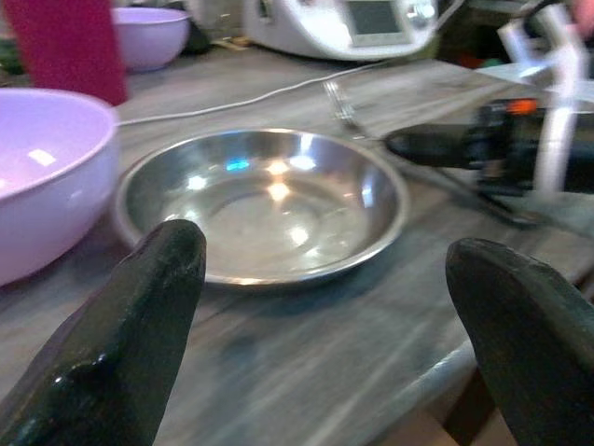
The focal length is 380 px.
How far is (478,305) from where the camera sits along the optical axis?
3.35 inches

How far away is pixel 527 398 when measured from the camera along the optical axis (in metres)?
0.07

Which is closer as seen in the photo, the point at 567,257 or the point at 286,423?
the point at 286,423

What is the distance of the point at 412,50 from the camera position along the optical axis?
0.59m

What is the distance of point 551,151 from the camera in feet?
0.68

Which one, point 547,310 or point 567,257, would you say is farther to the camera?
point 567,257

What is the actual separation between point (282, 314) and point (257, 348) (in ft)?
0.07

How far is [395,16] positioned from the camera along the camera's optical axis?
580 millimetres

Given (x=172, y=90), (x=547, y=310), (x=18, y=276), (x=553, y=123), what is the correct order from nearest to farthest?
(x=547, y=310), (x=18, y=276), (x=553, y=123), (x=172, y=90)

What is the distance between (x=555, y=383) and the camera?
0.204ft

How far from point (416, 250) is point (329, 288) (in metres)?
0.06

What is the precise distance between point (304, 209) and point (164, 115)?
221 mm

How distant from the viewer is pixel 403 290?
7.83 inches

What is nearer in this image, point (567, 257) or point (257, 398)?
point (257, 398)

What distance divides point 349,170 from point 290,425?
0.17 metres

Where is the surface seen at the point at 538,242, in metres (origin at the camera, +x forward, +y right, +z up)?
(0.238, 0.153, -0.012)

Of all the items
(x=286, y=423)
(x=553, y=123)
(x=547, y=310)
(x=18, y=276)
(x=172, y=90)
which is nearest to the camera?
(x=547, y=310)

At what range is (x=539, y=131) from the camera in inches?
8.49

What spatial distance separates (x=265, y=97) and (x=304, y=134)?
0.19m

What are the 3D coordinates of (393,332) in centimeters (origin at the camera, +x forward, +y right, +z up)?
(17.8, 4.5, -5.1)

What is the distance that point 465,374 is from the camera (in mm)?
169

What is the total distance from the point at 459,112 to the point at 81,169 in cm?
39.6

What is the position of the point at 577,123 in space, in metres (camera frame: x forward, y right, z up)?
(0.209, 0.156, 0.055)
